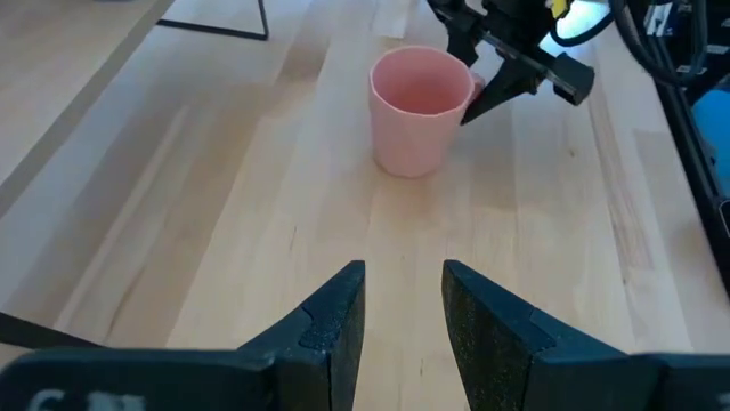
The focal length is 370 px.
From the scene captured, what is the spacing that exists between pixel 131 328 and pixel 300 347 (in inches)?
12.19

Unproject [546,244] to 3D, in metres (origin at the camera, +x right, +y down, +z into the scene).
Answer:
(0.171, 0.034, 0.351)

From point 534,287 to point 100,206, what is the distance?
0.413 meters

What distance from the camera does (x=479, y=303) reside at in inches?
3.04

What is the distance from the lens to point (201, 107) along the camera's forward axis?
0.420 metres

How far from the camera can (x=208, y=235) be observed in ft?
1.117

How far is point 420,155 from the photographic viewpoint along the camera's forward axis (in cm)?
34.6

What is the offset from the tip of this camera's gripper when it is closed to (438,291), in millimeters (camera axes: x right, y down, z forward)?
(51, 53, 214)

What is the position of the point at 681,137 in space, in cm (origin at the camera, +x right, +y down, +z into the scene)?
(36.6, -8.4, 42.6)

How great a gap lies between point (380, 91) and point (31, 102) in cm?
24.7

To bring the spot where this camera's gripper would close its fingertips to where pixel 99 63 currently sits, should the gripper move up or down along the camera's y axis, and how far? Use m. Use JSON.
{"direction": "up", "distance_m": 0.113}

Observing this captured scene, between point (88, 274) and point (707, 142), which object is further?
point (707, 142)

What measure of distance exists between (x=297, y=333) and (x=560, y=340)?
0.044 m

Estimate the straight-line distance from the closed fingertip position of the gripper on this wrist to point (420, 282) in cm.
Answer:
22.5

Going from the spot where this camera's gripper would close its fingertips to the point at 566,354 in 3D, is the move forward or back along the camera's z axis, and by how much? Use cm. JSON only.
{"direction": "back", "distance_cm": 5.3}

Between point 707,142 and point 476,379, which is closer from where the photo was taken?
point 476,379

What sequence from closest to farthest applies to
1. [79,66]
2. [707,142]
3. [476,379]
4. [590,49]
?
[476,379] < [79,66] < [707,142] < [590,49]

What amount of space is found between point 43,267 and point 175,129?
0.580 ft

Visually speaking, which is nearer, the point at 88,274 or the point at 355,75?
the point at 88,274

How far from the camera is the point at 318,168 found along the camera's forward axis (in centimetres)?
38.4

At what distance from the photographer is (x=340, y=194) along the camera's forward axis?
370mm

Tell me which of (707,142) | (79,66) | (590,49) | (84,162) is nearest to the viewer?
(79,66)

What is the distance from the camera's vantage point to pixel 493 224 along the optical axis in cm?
36.0

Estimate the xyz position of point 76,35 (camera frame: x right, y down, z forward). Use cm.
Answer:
(-19.8, -11.8, 24.8)

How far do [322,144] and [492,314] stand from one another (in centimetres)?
34.9

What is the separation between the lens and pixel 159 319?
30.2 centimetres

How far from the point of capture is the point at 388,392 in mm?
282
